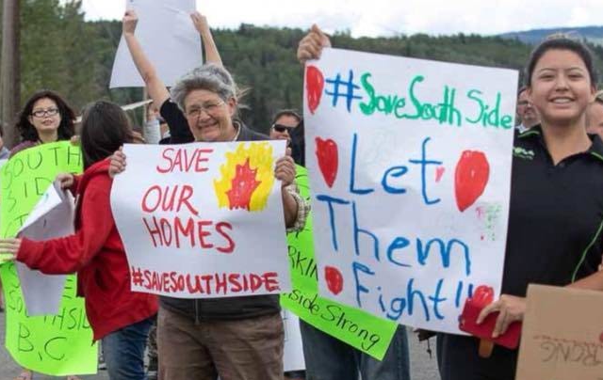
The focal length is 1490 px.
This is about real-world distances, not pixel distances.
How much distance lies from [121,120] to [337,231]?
2.52 metres

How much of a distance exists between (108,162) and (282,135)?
18.5ft

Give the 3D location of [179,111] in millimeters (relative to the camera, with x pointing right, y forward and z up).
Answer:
(-552, 6714, 356)

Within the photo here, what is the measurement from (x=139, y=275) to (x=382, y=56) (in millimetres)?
1832

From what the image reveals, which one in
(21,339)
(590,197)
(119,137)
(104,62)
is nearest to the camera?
(590,197)

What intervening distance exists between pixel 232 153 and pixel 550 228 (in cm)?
183

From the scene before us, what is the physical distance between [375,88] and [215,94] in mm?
1420

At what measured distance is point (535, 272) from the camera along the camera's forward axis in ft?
14.8

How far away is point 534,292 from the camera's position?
417 centimetres

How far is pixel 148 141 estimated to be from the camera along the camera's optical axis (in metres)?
9.97

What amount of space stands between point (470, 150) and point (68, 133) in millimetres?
5871

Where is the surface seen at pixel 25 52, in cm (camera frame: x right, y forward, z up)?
(-754, 4046, 378)

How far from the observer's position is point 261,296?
234 inches

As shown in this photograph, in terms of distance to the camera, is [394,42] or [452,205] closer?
[452,205]

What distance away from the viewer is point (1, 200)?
29.3ft

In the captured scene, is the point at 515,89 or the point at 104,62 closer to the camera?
the point at 515,89

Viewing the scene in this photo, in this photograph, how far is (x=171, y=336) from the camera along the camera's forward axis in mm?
6026

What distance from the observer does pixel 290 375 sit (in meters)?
10.7

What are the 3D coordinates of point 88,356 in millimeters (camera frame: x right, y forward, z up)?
(-1239, 8578, -971)

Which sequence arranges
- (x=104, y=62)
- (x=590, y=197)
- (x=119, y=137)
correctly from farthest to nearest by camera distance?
(x=104, y=62) → (x=119, y=137) → (x=590, y=197)

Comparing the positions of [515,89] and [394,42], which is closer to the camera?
[515,89]

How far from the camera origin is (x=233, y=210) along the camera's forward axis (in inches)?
232

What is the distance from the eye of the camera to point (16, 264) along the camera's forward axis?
7.70 meters
